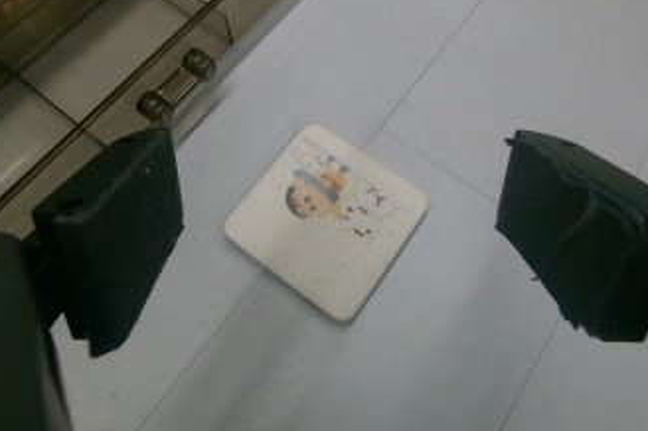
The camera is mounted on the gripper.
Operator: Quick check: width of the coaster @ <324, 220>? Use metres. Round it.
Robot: 0.06 metres
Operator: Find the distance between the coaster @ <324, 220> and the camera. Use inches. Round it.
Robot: 6 inches
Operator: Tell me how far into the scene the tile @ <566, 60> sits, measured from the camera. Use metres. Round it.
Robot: 0.19 metres
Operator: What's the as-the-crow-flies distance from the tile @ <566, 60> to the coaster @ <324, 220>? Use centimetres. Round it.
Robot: 13 centimetres
